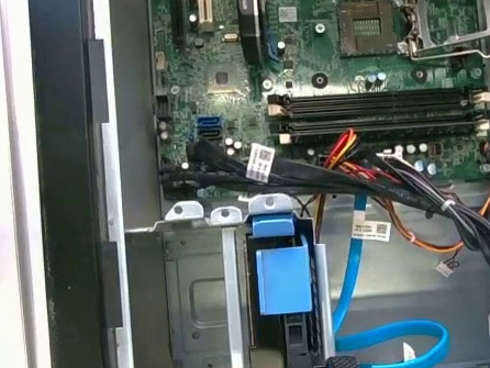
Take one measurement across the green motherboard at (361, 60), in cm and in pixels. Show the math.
Real size ≈ 24.1 cm
Opposite edges: (154, 60), (482, 60)
Size in pixels = 482 - 154 = 328 px
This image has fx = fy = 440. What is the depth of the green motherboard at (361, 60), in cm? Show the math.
Depth = focal length × real size / size in pixels = 440 × 24.1 / 328 = 32.3 cm
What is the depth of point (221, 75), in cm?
31.6
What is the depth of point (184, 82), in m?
0.314
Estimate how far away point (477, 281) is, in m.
0.336
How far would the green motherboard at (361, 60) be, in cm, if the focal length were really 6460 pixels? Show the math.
Depth = focal length × real size / size in pixels = 6460 × 24.1 / 328 = 474.7 cm
